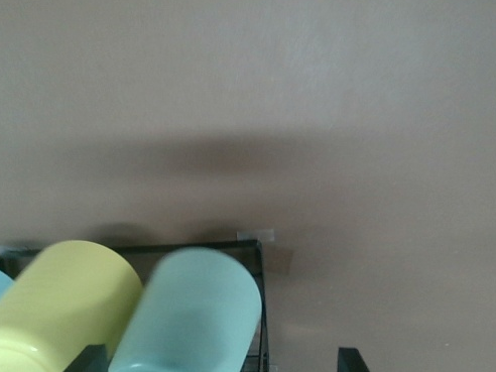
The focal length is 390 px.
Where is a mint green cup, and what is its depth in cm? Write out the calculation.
Location: (189, 346)
Endpoints: (129, 324), (240, 370)
Span in pixels = sqrt((240 - 129)**2 + (370 - 324)**2) = 120 px
Physical span ~ 5.9 cm
Distance = focal length * physical span / span in pixels = 390 * 5.9 / 120 = 19.2 cm
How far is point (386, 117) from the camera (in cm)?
29.1
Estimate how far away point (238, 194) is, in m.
0.312
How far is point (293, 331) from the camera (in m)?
0.344
